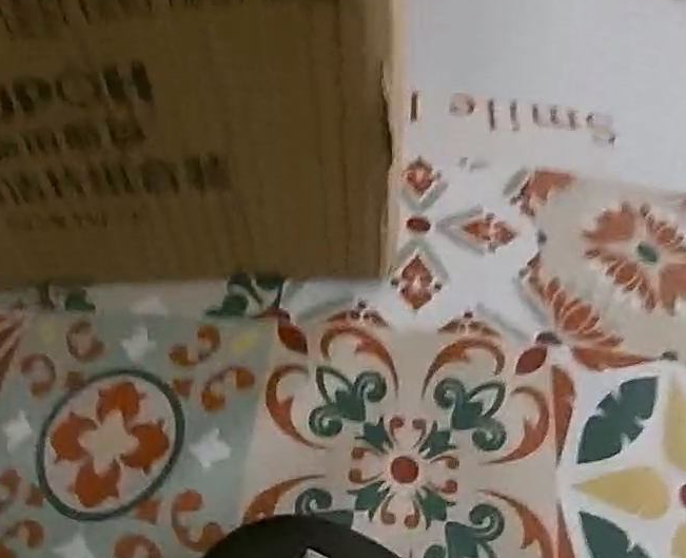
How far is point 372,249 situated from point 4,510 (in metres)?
0.146

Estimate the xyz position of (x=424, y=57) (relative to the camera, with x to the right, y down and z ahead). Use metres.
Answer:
(0.044, -0.120, 0.333)

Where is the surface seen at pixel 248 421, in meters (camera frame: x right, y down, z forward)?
(-0.029, 0.043, 0.194)

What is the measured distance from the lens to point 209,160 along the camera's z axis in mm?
185

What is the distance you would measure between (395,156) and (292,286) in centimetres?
6.3

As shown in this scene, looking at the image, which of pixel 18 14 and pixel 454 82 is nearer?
pixel 18 14

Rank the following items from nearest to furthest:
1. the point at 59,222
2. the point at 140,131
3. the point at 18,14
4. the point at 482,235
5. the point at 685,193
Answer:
the point at 18,14
the point at 140,131
the point at 59,222
the point at 482,235
the point at 685,193

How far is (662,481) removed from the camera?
17.8 centimetres

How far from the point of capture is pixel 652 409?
0.637 ft

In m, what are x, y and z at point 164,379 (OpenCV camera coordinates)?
(-0.058, 0.032, 0.205)

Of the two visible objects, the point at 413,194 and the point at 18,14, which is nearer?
the point at 18,14

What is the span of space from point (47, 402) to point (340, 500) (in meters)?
0.105

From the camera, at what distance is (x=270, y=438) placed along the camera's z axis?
19.0 cm

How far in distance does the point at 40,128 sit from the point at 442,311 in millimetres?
141

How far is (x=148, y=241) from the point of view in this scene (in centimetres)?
21.4

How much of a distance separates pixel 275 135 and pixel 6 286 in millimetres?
133

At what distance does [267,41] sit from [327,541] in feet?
0.401

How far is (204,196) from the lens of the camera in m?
0.197

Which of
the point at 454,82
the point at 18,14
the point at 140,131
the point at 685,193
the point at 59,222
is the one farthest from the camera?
the point at 454,82

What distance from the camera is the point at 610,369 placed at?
0.670 feet

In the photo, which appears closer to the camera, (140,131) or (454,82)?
(140,131)

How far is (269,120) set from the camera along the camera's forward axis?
6.82 inches

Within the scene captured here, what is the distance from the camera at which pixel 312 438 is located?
19.0 cm
